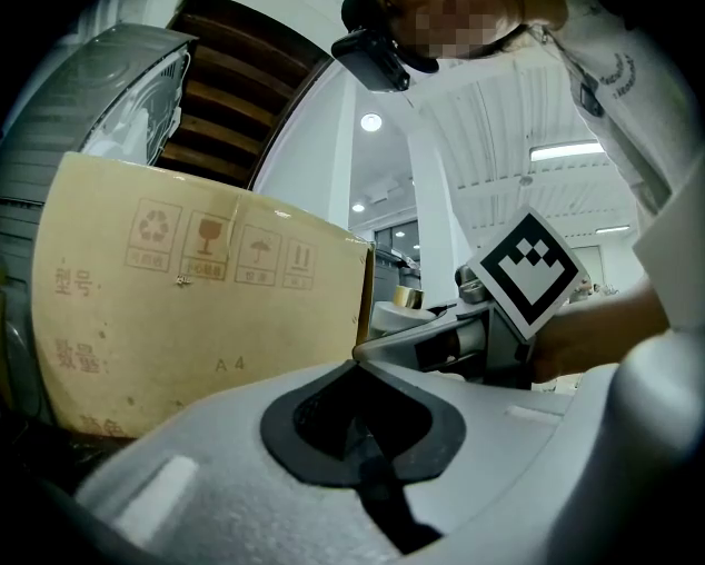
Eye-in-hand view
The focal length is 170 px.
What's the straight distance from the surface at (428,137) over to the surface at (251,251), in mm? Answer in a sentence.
The direct distance between the surface at (428,137) and the surface at (251,251) works out to 1820 mm.
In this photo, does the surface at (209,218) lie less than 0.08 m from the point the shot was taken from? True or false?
false
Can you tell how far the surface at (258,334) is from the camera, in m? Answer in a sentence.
Measured from the camera, the surface at (258,334) is 0.190 m away.
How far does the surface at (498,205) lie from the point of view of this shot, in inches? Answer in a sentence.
The estimated depth of the surface at (498,205) from the camera is 97.8 in.
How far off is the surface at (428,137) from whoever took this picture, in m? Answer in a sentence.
From the lens, the surface at (428,137) is about 1.170 m away.
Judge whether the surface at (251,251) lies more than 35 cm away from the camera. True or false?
false
